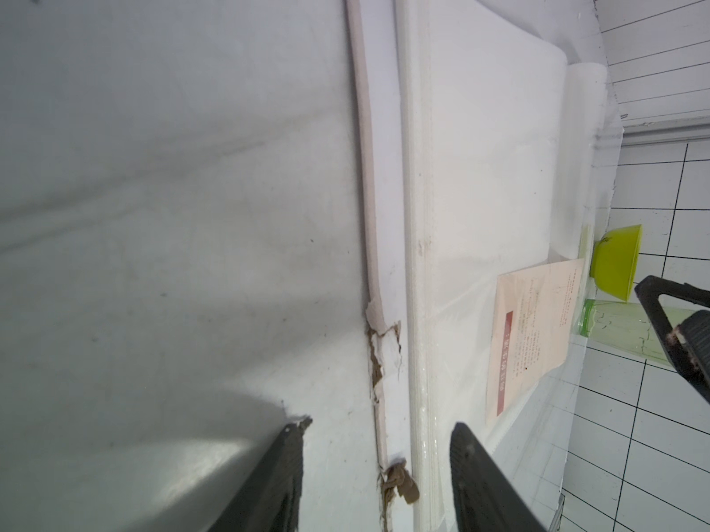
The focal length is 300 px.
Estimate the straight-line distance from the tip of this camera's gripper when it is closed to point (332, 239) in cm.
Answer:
6.0

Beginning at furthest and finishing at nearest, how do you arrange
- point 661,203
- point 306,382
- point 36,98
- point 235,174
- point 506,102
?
point 661,203
point 506,102
point 306,382
point 235,174
point 36,98

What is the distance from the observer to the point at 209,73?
2.62 inches

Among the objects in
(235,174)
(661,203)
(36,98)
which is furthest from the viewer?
(661,203)

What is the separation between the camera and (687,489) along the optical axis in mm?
493

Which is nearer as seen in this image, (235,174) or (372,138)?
(235,174)

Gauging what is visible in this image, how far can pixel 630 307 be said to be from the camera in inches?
16.95

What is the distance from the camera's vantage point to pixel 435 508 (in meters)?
0.170

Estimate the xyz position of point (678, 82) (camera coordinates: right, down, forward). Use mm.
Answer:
(443, -236, 389)

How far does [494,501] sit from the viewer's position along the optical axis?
2.47 inches

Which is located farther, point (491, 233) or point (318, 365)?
point (491, 233)

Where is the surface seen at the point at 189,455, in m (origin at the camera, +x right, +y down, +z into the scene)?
(-0.041, 0.044, 0.075)

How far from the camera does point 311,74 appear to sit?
3.24 inches

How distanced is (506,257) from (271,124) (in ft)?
0.515

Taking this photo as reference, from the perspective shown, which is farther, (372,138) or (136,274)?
(372,138)

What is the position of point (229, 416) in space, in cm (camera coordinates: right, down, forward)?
(-3.3, 3.8, 8.1)

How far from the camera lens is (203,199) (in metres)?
0.070

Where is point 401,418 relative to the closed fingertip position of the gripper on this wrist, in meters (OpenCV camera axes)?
(0.018, 0.016, 0.043)

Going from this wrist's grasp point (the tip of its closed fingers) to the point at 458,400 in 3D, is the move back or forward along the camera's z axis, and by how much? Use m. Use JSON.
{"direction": "forward", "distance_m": 0.073}

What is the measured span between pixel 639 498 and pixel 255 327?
32.68 inches

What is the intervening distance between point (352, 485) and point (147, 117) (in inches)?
5.20

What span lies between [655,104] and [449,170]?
0.575 m

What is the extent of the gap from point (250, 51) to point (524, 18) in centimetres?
17.0

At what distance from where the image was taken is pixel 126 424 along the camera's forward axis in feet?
0.214

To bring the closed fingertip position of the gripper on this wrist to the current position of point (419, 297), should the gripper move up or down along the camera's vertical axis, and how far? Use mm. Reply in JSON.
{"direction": "up", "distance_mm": 38}

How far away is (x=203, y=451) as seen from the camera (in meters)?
0.078
